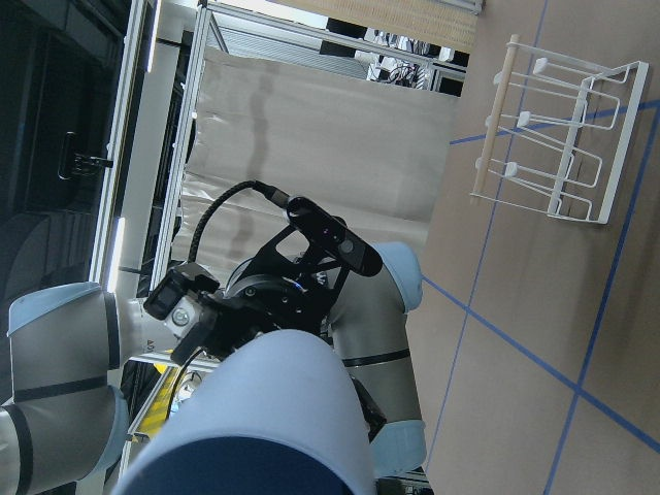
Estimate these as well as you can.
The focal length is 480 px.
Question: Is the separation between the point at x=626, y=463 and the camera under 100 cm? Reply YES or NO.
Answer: YES

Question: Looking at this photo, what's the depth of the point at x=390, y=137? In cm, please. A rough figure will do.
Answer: 183

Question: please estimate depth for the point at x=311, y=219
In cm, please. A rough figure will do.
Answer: 37

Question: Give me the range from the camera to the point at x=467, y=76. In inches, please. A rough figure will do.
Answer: 54

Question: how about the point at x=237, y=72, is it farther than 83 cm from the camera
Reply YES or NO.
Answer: YES

